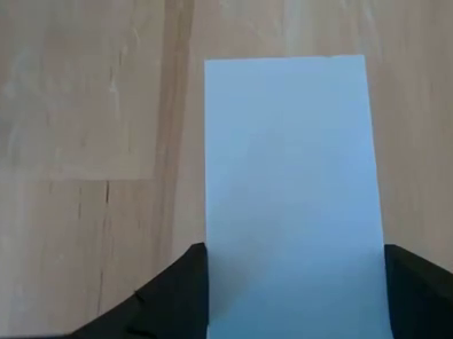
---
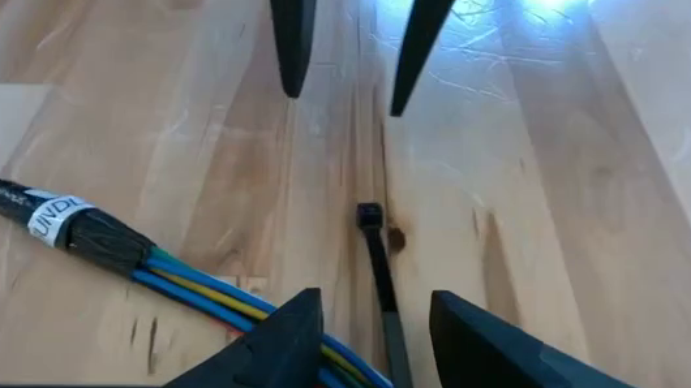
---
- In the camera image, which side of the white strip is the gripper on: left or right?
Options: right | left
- right
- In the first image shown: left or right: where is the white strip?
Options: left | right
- right
